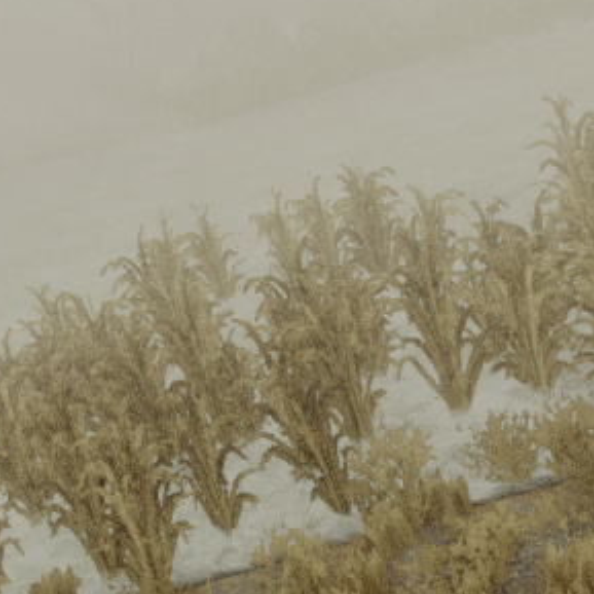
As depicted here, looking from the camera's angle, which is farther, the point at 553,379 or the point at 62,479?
the point at 553,379

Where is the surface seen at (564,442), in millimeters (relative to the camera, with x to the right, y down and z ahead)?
(1862, 1009, 5394)

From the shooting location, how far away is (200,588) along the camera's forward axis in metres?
5.40

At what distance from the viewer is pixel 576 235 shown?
746cm

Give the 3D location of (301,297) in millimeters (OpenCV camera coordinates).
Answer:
(-17, -46, 7381)

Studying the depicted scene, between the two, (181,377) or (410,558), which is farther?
(181,377)

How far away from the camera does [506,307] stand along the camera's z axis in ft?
20.4

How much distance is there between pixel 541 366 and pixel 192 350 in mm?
3253

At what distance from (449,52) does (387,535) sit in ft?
77.1

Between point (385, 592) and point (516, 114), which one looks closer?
point (385, 592)

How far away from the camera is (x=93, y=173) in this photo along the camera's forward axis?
26403 mm

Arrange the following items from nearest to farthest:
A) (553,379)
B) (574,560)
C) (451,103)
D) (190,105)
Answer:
1. (574,560)
2. (553,379)
3. (451,103)
4. (190,105)

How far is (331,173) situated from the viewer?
16406 millimetres

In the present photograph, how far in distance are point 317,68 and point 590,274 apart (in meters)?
22.0

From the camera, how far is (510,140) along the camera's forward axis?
14.8 m

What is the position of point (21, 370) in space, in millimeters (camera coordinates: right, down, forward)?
(-3292, 859, 7461)

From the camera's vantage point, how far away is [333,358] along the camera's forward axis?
21.2 feet

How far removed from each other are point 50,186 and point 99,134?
13.0 feet

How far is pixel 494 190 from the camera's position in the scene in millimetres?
12415

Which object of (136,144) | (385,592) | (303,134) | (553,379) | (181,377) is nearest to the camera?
(385,592)

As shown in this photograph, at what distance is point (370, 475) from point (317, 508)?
0.94 metres
